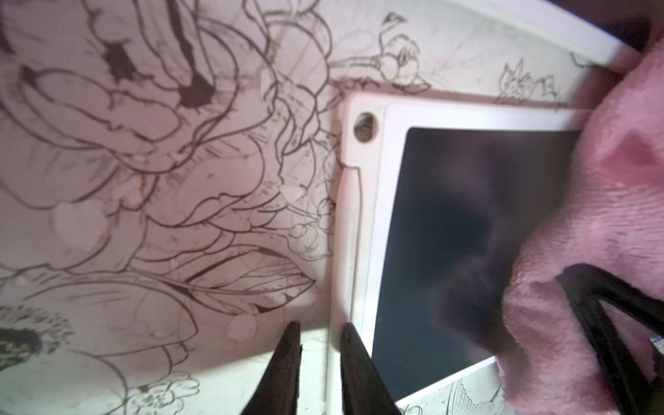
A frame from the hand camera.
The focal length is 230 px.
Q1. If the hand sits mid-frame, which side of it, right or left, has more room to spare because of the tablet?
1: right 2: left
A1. 2: left

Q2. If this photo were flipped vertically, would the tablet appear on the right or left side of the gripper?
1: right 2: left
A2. 1: right

